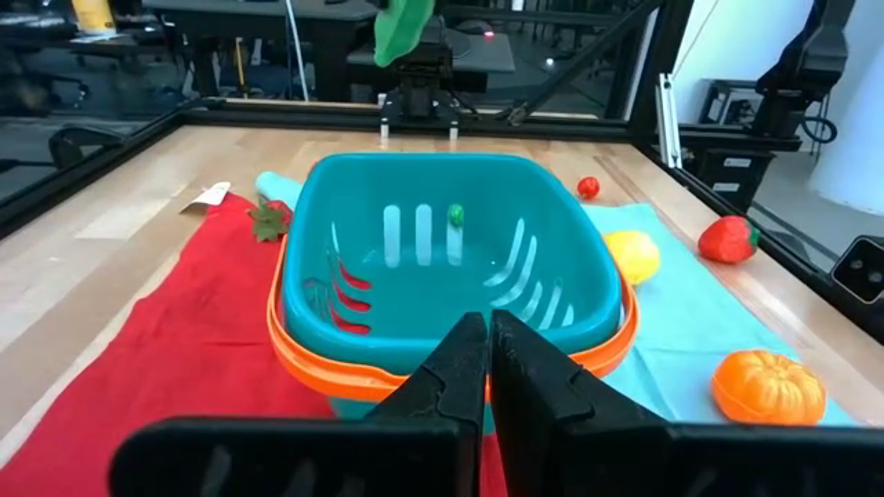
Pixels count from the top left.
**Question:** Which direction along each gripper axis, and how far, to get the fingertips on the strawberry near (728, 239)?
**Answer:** 0.245 m right, then 0.070 m down, then 0.287 m forward.

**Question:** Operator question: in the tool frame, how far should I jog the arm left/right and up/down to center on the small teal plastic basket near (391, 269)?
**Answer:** 0.056 m left, then 0.082 m down.

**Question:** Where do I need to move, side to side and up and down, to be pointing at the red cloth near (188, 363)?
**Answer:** 0.165 m left, then 0.098 m down.

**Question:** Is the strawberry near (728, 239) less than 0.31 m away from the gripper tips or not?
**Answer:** Nope.

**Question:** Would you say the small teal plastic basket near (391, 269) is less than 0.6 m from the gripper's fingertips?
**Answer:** Yep.

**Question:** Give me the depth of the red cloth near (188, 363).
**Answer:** Approx. 0.266 m.

